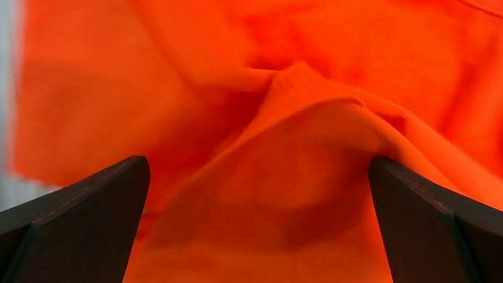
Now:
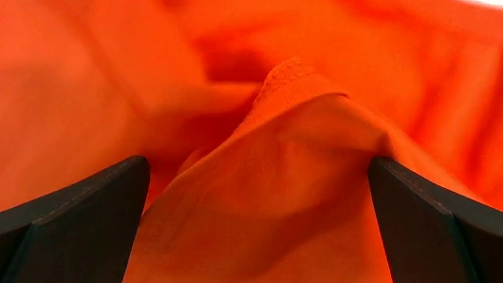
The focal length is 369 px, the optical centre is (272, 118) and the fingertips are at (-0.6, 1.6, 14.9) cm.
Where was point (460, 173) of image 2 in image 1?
[493, 155]
